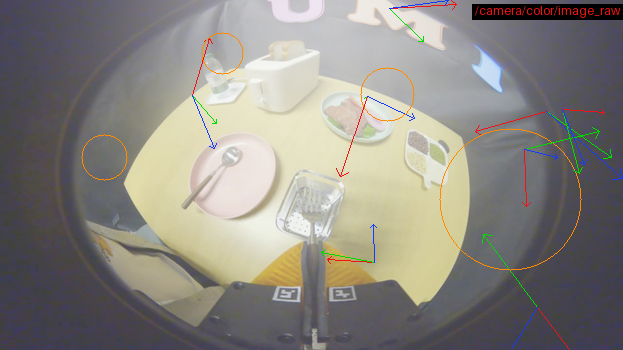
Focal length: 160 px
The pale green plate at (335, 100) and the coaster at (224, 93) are 0.379 meters apart.
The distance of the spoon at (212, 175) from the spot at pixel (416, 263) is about 0.528 meters.
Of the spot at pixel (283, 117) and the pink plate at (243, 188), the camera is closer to the pink plate at (243, 188).
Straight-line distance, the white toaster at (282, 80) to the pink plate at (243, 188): 0.289 meters.
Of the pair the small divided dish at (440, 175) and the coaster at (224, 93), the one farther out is the coaster.
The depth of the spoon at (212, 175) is 0.295 meters.
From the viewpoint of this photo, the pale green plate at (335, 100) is 0.408 meters away.
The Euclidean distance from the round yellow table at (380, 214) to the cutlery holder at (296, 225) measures 0.177 meters.
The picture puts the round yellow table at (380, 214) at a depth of 0.315 meters.
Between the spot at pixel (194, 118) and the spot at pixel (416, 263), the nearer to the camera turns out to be the spot at pixel (416, 263).
